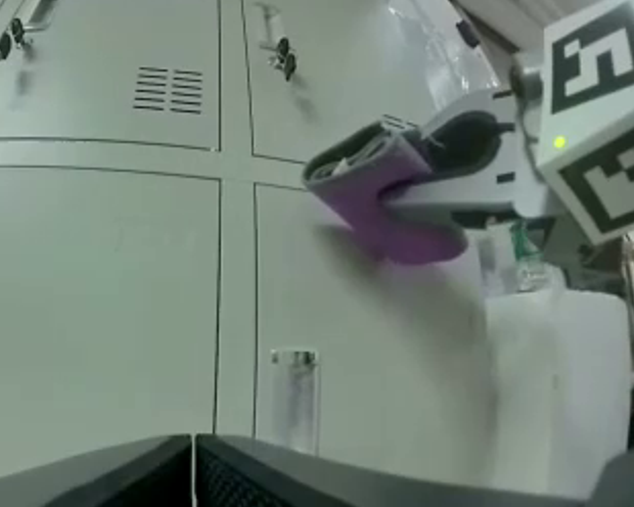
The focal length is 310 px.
Which is farther away in this picture, the spot at pixel [185, 82] or the cloth at [373, 189]?
Answer: Farther: the spot at pixel [185, 82]
Say the depth of the spot at pixel [295, 93].
Answer: The spot at pixel [295, 93] sits about 34 centimeters away.
How far back from the lens is the spot at pixel [354, 48]?
Answer: Close to 43 centimeters.
Depth estimate for the spot at pixel [60, 479], please.
Answer: The depth is 4 centimeters.
Tell me the distance from the viewpoint to the spot at pixel [11, 364].
Answer: Close to 13 centimeters.
